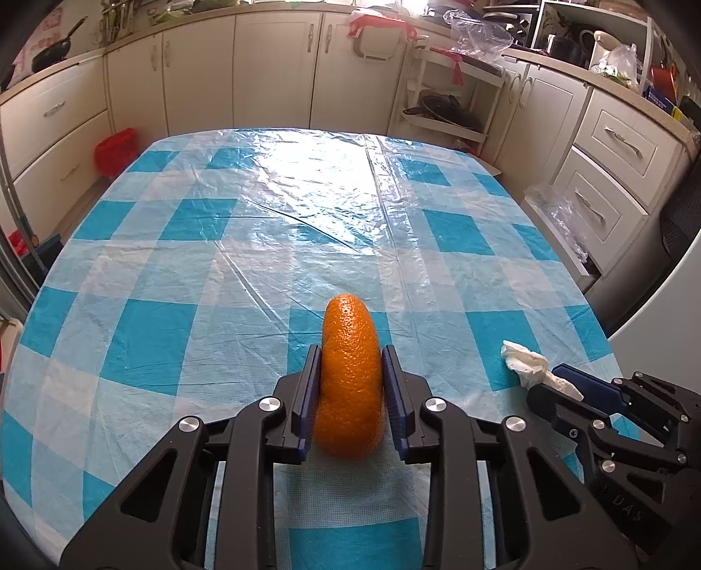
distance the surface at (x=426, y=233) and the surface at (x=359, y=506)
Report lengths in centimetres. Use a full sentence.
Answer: The surface at (x=359, y=506) lies at a distance from the surface at (x=426, y=233) of about 19.5 cm.
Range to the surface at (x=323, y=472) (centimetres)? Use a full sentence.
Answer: The camera's distance to the surface at (x=323, y=472) comes out to 9.5 cm.
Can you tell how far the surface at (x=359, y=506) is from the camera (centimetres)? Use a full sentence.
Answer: The camera depth at the surface at (x=359, y=506) is 8.5 cm.
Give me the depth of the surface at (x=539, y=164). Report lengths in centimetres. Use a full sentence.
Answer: Seen from the camera, the surface at (x=539, y=164) lies at a depth of 66.8 cm.
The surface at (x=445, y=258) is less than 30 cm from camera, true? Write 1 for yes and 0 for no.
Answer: 1
